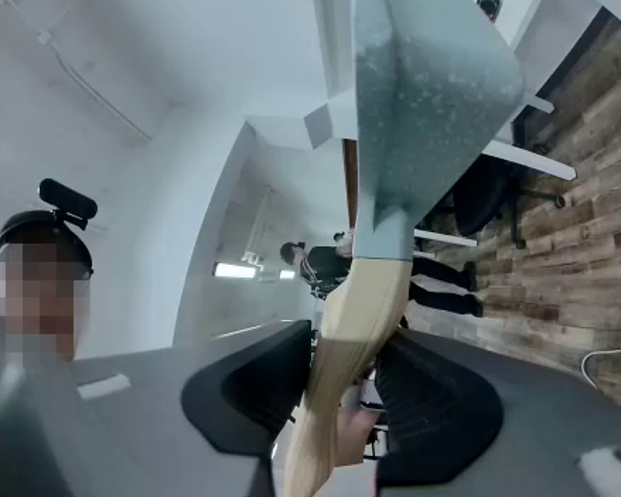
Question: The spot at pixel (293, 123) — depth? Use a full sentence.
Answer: The distance from the camera to the spot at pixel (293, 123) comes out to 137 cm.

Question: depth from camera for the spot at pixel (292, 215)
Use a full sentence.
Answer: The distance from the camera to the spot at pixel (292, 215) is 491 cm.

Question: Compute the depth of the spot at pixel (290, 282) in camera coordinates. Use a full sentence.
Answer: The photo places the spot at pixel (290, 282) at a depth of 551 cm.

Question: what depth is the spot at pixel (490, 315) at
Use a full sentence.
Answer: The spot at pixel (490, 315) sits 121 cm from the camera.

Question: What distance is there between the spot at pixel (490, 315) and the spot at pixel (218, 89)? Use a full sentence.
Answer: As the crow flies, the spot at pixel (490, 315) to the spot at pixel (218, 89) is 267 cm.

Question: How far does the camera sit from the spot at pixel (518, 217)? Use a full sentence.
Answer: The range from the camera to the spot at pixel (518, 217) is 101 cm.

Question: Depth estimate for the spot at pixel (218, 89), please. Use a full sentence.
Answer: In this image, the depth of the spot at pixel (218, 89) is roughly 138 cm.

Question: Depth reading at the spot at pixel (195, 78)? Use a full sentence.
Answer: The distance from the camera to the spot at pixel (195, 78) comes out to 128 cm.

